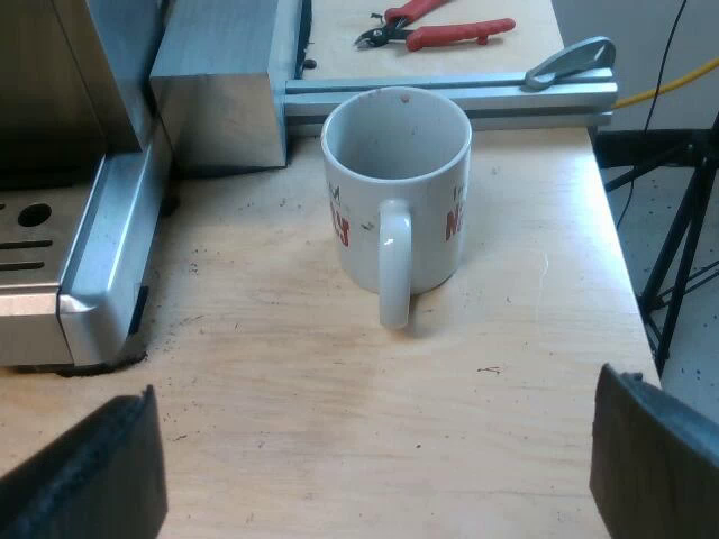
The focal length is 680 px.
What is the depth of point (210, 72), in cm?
44.6
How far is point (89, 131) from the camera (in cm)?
43.2
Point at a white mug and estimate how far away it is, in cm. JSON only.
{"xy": [397, 197], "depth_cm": 35.9}
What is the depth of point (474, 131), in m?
0.52
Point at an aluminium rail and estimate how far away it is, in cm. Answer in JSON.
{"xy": [494, 99], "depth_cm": 49.8}
